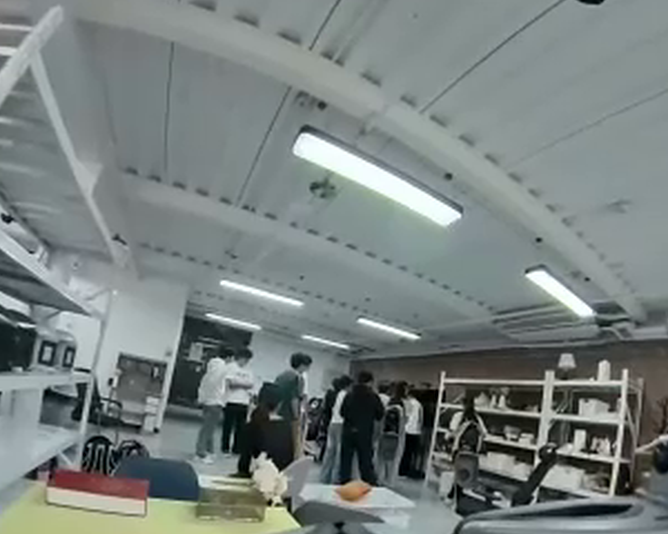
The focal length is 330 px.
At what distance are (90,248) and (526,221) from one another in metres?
3.131

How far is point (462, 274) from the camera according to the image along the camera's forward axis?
397.9 centimetres

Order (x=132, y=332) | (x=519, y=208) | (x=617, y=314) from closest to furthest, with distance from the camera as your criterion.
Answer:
(x=519, y=208), (x=617, y=314), (x=132, y=332)

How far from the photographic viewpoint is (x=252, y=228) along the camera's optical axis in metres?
3.540

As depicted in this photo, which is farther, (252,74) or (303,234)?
(303,234)

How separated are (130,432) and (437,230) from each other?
17.572ft

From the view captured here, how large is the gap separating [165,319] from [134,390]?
1.367m

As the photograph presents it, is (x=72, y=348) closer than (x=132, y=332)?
Yes

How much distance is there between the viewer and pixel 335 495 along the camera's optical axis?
7.101ft

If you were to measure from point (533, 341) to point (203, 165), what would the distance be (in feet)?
15.844

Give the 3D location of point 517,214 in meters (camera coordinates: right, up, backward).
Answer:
(1.351, 0.437, -2.409)

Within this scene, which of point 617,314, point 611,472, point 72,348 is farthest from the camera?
point 617,314

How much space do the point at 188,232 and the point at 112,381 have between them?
301.5 centimetres

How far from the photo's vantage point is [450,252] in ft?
11.689

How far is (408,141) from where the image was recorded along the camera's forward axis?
204.6 centimetres

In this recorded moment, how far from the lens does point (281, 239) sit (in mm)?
3651

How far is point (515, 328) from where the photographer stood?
452.2cm

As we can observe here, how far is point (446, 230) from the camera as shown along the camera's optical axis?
10.560 feet

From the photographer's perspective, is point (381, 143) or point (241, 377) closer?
point (381, 143)

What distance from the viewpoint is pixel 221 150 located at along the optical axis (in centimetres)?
273.8

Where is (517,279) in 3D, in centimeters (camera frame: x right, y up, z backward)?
(214.1, -6.5, -372.9)

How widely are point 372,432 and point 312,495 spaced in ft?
4.122

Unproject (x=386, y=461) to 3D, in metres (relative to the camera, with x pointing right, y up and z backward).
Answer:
(0.793, -2.801, -4.302)
